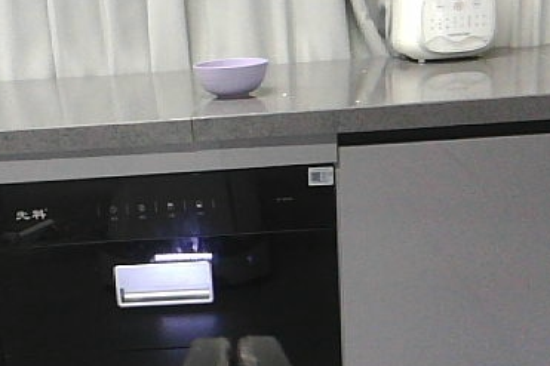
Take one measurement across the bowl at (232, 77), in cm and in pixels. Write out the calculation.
Actual size ≈ 11.3 cm
Opposite edges: (197, 77), (263, 77)
Size in pixels = 263 − 197 = 66 px
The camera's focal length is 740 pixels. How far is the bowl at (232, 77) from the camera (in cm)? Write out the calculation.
Distance = focal length × actual size ÷ size in pixels = 740 × 11.3 ÷ 66 = 126.7 cm
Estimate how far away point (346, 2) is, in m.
1.72
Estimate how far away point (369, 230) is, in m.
1.20
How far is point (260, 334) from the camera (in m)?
1.27
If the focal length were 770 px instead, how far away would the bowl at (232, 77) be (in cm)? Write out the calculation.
Distance = focal length × actual size ÷ size in pixels = 770 × 11.3 ÷ 66 = 131.8 cm
